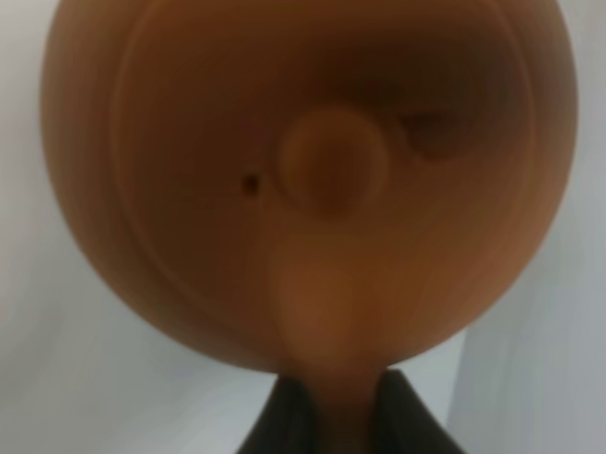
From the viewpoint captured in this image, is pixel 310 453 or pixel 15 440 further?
pixel 15 440

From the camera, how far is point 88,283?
0.623 ft

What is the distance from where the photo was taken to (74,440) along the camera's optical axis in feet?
0.66

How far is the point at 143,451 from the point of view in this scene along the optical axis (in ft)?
0.74

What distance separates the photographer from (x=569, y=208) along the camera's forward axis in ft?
1.21

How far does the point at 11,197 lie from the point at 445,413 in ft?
1.03

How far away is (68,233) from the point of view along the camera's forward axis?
7.11 inches

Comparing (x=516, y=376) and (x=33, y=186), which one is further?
(x=516, y=376)

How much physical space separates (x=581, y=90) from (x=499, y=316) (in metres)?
0.14

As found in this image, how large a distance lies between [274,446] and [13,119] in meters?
0.11

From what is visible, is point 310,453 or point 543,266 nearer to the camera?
point 310,453

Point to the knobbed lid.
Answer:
(334, 162)

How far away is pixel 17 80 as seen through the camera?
6.32 inches

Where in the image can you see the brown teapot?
(179, 158)

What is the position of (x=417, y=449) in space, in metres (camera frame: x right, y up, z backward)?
(0.015, -0.030, -0.087)

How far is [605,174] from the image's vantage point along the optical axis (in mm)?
355

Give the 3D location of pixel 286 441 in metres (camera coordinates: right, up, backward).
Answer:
(-0.002, -0.030, -0.091)

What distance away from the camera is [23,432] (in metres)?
0.19

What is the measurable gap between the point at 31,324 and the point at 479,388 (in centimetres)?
31.1
